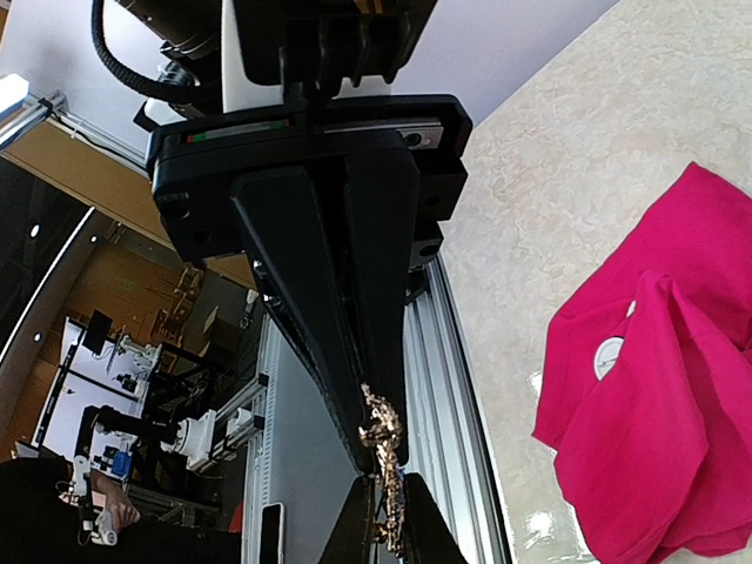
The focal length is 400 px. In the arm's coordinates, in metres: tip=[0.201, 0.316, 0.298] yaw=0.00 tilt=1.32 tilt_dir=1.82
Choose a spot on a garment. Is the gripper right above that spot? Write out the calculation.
Garment: at (651, 437)
Going straight down, the gripper lands at: (610, 524)
Gap right in the picture: about 0.046 m
Gap up in the picture: about 0.046 m
Picture right, in the arm's axes = (cos(yaw), sin(yaw)) = (cos(0.00), sin(0.00)) = (1.000, 0.000)
Picture up, in the arm's axes = (-sin(yaw), cos(yaw)) = (0.000, 1.000)
Move = gap right * picture right + gap up * picture up = 0.046 * (1.000, 0.000) + 0.046 * (0.000, 1.000) = (0.046, 0.046) m
Target = tip + move = (0.201, 0.316) + (0.046, 0.046) = (0.247, 0.362) m
Length of the move = sqrt(0.046^2 + 0.046^2) = 0.065 m
Lined up (within 0.02 m)? 0.065 >= 0.02, so no
